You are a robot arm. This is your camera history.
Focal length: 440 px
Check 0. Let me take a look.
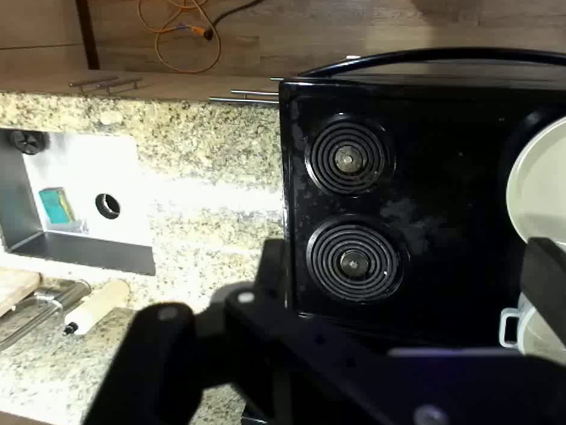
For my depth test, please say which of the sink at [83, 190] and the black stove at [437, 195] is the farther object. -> sink
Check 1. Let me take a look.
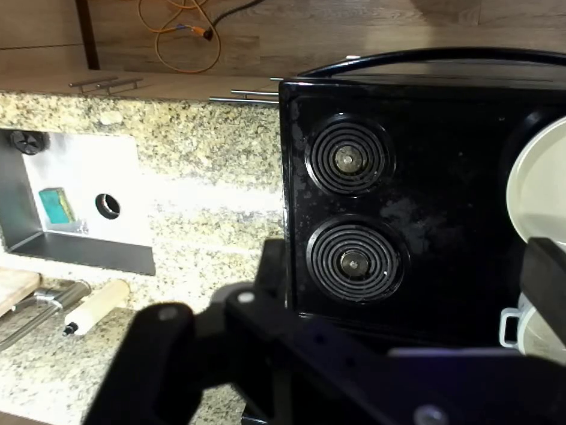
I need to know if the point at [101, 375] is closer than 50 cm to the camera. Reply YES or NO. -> NO
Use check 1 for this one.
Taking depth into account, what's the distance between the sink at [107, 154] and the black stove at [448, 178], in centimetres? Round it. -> 92
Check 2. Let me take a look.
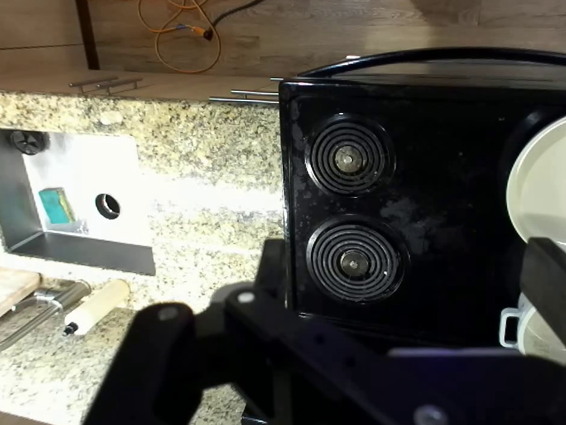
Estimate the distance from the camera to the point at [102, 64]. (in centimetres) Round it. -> 199
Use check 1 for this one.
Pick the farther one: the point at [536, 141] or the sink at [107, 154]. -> sink at [107, 154]
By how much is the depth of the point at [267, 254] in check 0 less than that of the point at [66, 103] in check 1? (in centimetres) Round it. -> 93
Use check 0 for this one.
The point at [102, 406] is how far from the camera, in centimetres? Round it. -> 8
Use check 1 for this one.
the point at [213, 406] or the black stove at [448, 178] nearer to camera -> black stove at [448, 178]
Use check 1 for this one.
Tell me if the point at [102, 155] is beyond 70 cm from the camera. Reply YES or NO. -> YES
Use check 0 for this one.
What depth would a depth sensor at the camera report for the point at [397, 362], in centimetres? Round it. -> 9
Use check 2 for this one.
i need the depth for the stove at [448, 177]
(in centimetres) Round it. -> 79
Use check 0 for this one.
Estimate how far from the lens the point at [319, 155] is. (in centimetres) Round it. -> 86
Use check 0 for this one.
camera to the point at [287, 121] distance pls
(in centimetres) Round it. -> 86
